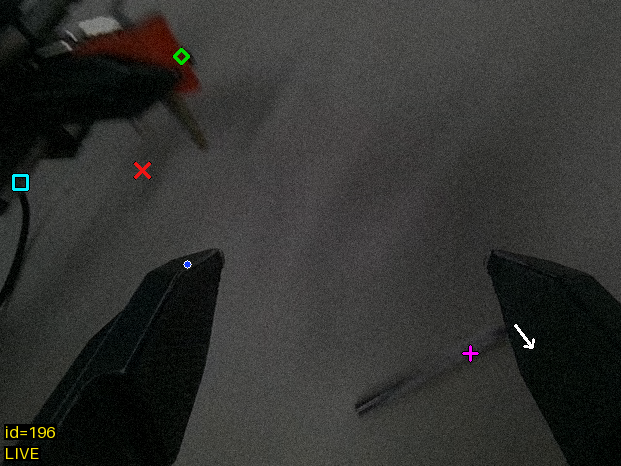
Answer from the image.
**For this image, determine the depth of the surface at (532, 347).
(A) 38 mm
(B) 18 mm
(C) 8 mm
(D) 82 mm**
D

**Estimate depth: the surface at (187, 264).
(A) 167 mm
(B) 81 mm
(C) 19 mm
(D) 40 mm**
B

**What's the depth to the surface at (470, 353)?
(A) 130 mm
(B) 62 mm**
A

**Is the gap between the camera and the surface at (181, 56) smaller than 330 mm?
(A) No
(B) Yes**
B

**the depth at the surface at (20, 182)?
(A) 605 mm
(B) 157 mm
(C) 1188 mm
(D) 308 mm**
B

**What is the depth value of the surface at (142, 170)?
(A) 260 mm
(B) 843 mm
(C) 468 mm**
A

